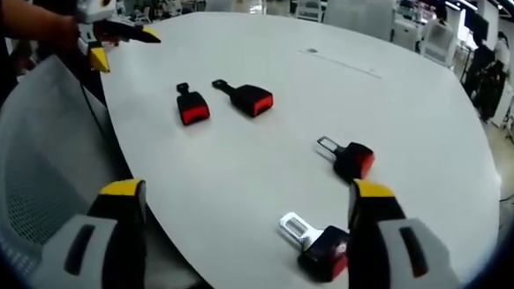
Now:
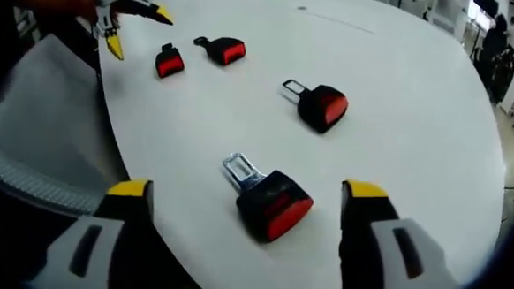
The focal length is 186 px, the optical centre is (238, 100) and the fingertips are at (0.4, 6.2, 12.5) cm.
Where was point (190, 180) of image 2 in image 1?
[245, 242]
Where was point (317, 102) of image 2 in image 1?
[352, 159]
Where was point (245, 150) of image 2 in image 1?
[294, 209]
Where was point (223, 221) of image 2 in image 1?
[283, 274]
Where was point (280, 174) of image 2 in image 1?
[335, 229]
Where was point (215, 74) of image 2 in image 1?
[245, 126]
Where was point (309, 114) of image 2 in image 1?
[344, 171]
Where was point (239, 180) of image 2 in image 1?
[298, 239]
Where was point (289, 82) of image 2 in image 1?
[322, 139]
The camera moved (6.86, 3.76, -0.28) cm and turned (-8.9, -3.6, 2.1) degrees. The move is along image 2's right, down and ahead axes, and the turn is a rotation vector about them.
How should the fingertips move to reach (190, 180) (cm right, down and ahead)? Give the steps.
Same point in image 1: (245, 242)
Lens distortion: too large to triangulate
Depth by eye ≈ 17.0 cm
Right of the camera ≈ -4.8 cm
Down from the camera ≈ 8.0 cm
From the fingertips = (right, down, depth) - fingertips = (-4.8, 8.0, 17.0) - (0.4, 6.2, 12.5) = (-5.2, 1.8, 4.5) cm
Would the fingertips close on that exact spot? no
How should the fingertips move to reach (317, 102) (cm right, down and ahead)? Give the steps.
Same point in image 1: (352, 159)
Lens distortion: too large to triangulate
Depth by eye ≈ 18.6 cm
Right of the camera ≈ 8.4 cm
Down from the camera ≈ 0.2 cm
From the fingertips = (right, down, depth) - fingertips = (8.4, 0.2, 18.6) - (0.4, 6.2, 12.5) = (8.0, -6.0, 6.1) cm
Would the fingertips close on that exact spot? no
